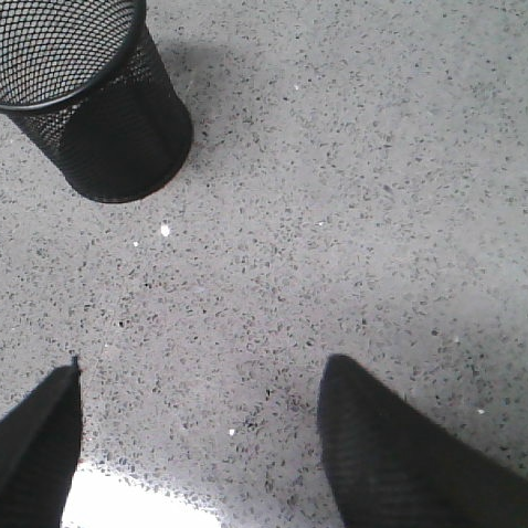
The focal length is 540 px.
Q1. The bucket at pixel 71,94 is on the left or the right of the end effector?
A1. Left

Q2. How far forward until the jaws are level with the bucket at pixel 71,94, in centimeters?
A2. 12.8 cm

